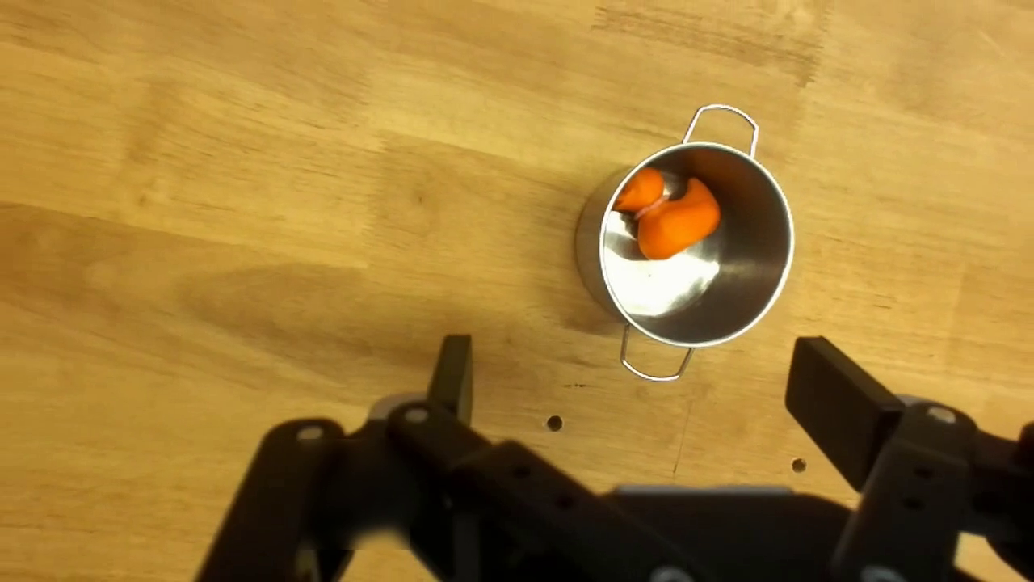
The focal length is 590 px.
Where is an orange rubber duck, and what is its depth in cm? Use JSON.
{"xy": [676, 221], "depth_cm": 32.0}
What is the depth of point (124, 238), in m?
0.307
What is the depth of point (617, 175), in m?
0.312
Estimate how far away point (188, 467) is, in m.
0.323
